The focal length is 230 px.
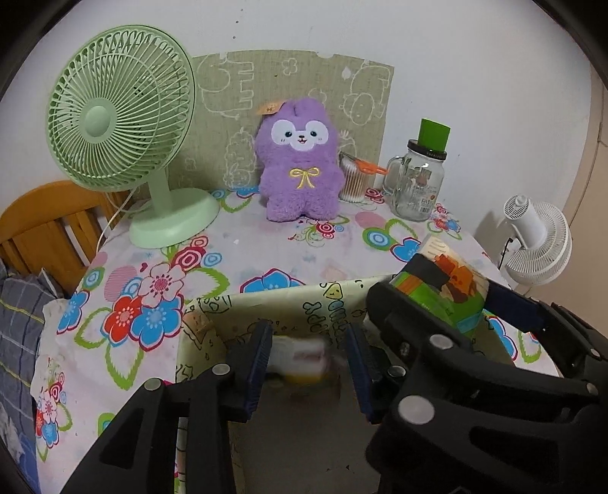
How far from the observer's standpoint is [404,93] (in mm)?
351

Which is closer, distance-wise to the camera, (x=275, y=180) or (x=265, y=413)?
(x=265, y=413)

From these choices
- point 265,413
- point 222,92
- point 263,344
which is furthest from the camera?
point 222,92

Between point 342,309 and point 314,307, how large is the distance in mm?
19

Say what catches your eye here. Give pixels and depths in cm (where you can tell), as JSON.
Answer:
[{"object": "yellow cartoon packet", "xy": [300, 359]}, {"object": "purple plush toy", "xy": [300, 160], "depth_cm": 32.3}, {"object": "green lid", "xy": [434, 135], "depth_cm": 29.4}, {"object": "cream fabric storage box", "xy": [289, 308], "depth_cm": 14.0}, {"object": "wooden chair", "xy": [42, 224]}, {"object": "green desk fan", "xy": [122, 129]}]

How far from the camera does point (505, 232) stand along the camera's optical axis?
66.8 centimetres

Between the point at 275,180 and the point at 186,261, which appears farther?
the point at 275,180

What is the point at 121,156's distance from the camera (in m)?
0.175

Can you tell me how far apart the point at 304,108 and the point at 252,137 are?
0.117 metres

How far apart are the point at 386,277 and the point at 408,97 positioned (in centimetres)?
44.0

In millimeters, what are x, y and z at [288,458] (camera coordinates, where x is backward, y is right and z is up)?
(-131, -13, -146)

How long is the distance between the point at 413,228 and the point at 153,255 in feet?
1.402

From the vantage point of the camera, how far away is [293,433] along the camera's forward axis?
0.484ft

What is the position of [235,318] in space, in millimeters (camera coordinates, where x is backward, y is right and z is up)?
(-135, -43, -32)

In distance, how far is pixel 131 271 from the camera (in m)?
0.264

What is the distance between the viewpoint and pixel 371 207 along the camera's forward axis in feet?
1.374

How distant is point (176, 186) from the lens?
1.396 ft

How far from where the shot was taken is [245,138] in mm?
390
